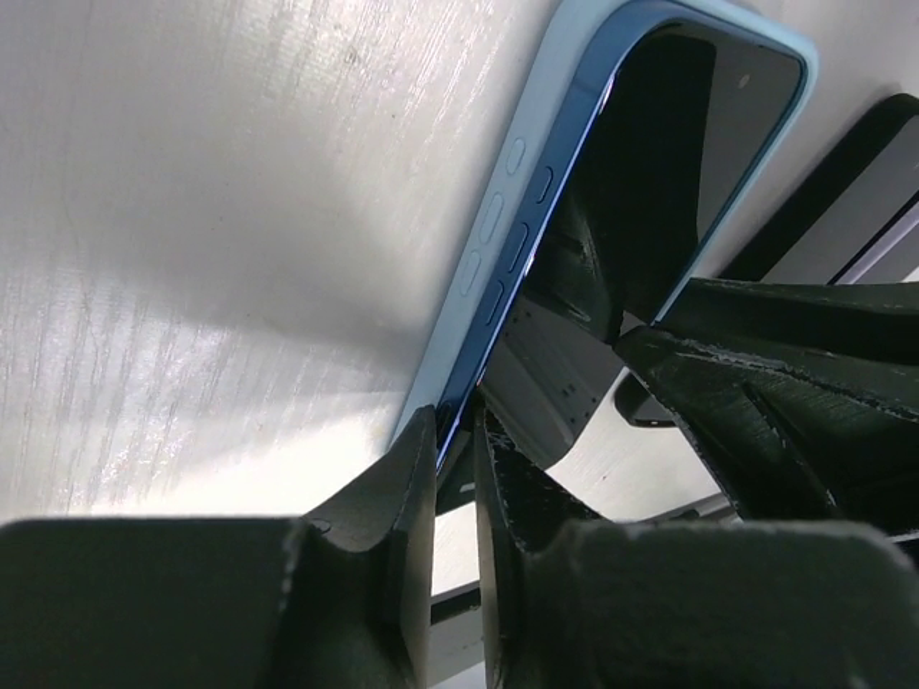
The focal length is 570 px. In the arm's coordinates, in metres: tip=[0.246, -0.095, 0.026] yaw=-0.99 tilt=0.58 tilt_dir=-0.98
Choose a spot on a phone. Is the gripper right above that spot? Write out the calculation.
Phone: at (592, 39)
Going straight down, the gripper lands at: (456, 418)
Offset right in the image ~ 0.033 m
Offset up in the image ~ 0.086 m
Image right, in the arm's axes = (cos(yaw), sin(yaw)) = (cos(-0.99), sin(-0.99)) = (0.549, -0.836)
Image up, in the arm's axes = (-sin(yaw), cos(yaw)) = (0.836, 0.549)
Move = offset right * image right + offset up * image up = 0.033 * (0.549, -0.836) + 0.086 * (0.836, 0.549) = (0.090, 0.020) m
Goal = tip + move = (0.246, -0.095) + (0.090, 0.020) = (0.336, -0.075) m
Distance to move = sqrt(0.090**2 + 0.020**2) = 0.092 m
Lined up (within 0.02 m)? 0.092 >= 0.02, so no
